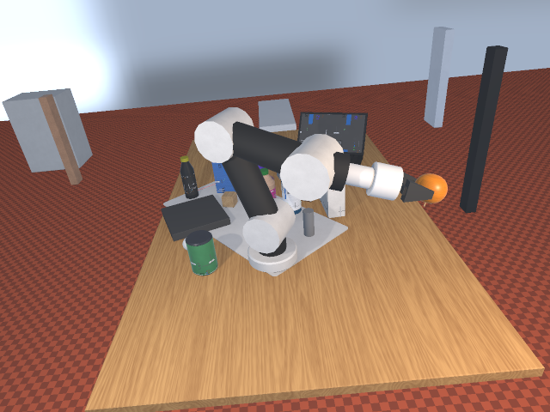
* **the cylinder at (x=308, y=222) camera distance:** 119 centimeters
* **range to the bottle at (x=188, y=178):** 146 centimeters
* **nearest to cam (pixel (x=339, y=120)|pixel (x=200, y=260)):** pixel (x=200, y=260)
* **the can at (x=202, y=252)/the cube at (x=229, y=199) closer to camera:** the can
